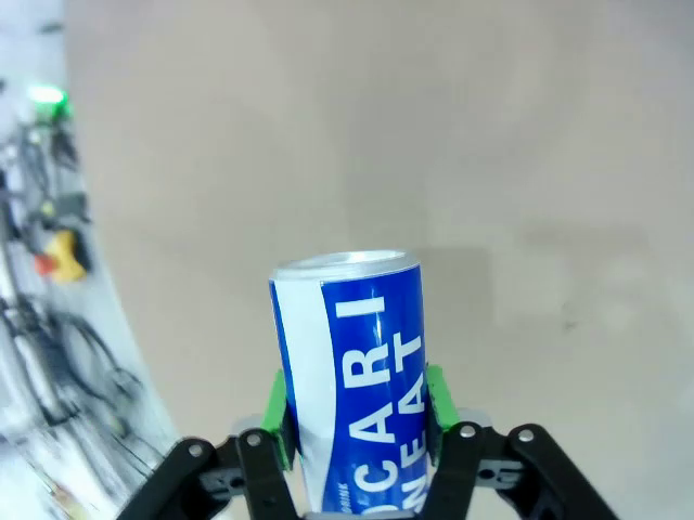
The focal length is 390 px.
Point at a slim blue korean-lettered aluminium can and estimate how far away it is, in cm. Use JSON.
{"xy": [348, 308], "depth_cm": 10.1}
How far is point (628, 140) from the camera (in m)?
0.180
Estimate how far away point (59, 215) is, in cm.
55.1
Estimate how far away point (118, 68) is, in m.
0.326
